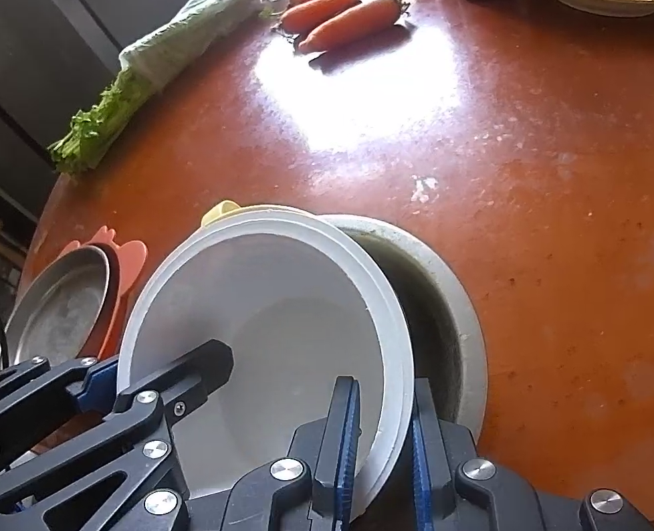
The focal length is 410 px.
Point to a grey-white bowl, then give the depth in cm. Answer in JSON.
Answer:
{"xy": [445, 305], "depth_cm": 13.4}

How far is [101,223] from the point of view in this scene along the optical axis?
0.378 m

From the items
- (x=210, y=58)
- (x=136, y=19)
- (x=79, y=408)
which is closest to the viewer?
(x=79, y=408)

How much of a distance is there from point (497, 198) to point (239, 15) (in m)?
0.495

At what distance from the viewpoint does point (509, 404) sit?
15.2 centimetres

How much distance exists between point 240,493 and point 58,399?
4.01 inches

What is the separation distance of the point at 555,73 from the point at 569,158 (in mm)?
86

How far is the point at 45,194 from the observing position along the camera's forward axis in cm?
132.7

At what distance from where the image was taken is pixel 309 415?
0.153 meters

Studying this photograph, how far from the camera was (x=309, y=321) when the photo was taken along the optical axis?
163 mm

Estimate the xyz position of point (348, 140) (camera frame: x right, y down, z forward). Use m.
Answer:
(0.013, -0.086, 0.276)

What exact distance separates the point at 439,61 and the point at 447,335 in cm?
24.5

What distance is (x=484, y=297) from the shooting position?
180mm

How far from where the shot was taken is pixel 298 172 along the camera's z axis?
0.918ft

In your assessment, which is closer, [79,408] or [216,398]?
[79,408]

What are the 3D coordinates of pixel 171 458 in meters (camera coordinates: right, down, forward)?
(-0.042, 0.048, 0.093)

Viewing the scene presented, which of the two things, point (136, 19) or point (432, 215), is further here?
point (136, 19)

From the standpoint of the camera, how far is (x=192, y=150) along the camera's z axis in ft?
1.192
